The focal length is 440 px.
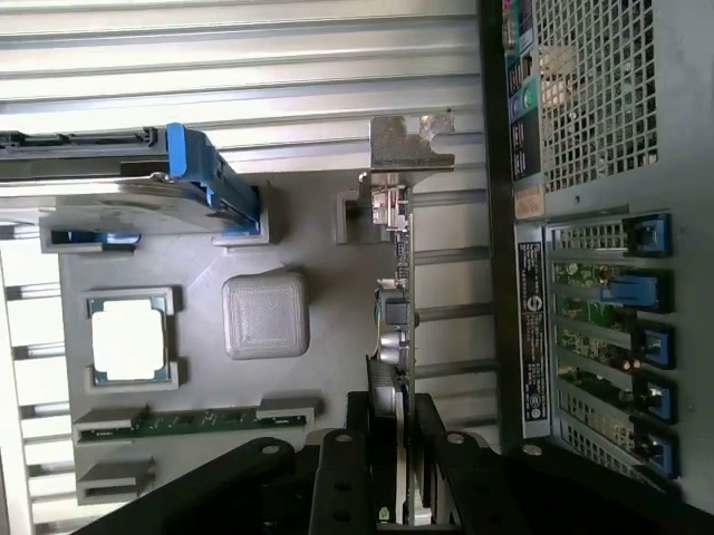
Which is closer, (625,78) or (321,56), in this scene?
(625,78)

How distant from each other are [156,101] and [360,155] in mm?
140

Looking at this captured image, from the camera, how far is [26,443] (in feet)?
0.96

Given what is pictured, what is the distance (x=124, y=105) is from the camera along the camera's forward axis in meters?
0.29

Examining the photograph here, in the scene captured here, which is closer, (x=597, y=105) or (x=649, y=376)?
(x=649, y=376)

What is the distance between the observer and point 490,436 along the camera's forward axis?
309 millimetres

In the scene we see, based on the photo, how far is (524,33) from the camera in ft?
0.84

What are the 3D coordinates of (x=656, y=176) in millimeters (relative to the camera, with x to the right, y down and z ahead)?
(112, -36, 162)

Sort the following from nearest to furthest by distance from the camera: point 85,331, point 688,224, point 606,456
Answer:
point 688,224 → point 606,456 → point 85,331

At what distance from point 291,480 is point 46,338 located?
273mm

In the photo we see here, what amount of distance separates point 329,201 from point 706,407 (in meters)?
0.22

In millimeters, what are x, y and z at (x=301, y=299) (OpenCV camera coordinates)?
(-19, 9, 156)

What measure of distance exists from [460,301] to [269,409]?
0.15 meters

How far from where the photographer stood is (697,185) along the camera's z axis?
0.14m

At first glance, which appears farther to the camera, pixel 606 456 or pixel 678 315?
pixel 606 456

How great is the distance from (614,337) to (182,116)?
0.32 meters

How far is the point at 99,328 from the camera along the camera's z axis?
0.881ft

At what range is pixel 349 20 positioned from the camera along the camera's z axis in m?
0.29

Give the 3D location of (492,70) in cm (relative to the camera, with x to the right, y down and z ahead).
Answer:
(8.8, -13.1, 28.3)

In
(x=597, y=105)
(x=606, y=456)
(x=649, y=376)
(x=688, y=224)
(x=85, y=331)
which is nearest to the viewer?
(x=688, y=224)

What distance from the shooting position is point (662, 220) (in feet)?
0.52

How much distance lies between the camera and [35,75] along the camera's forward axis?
0.929 ft

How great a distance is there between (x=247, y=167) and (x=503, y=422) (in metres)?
0.24
